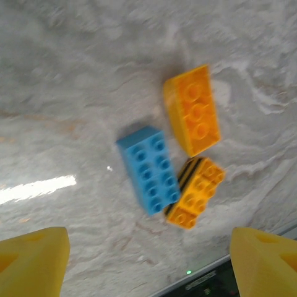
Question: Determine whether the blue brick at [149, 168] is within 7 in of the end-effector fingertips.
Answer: yes

